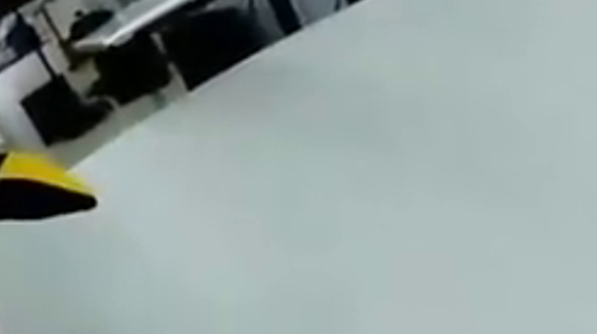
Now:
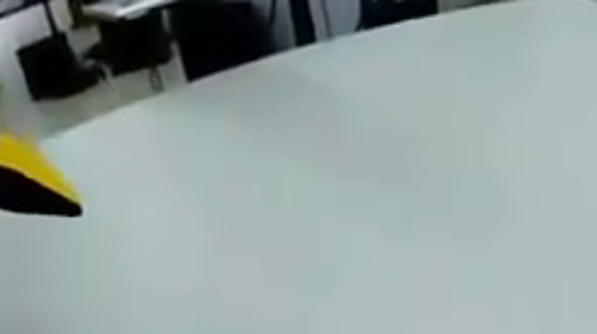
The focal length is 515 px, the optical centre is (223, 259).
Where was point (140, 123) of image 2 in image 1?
[149, 136]
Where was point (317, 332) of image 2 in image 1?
[347, 291]
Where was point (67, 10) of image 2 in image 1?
[60, 53]
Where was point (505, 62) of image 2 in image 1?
[485, 6]
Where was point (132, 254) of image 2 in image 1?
[162, 259]
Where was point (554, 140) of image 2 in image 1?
[544, 67]
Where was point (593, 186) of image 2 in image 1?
[589, 102]
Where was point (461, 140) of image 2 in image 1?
[455, 87]
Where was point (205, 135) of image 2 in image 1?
[212, 137]
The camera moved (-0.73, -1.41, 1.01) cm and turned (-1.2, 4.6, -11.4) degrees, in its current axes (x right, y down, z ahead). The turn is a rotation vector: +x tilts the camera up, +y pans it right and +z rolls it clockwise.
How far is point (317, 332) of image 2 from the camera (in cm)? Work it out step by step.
In image 1: (347, 291)
Lens distortion: small
With the camera's turn undone = (347, 291) rotated by (1.2, -4.6, 11.4) degrees = (297, 299)
Shift in y = 299 - 332 = -33 px
Pixels from centre = 299 - 259 = 40 px
Depth = (focal length * move down - pixels from centre * move ahead) / shift = (515 * (-1.41) - 40 * 1.01) / (-33) = (-726.15 - 40.4) / (-33) = -766.55 / (-33) = 23.2 cm
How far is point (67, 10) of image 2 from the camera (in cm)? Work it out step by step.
In image 1: (60, 53)
Lens distortion: too large to triangulate
Depth ~ 339.3 cm
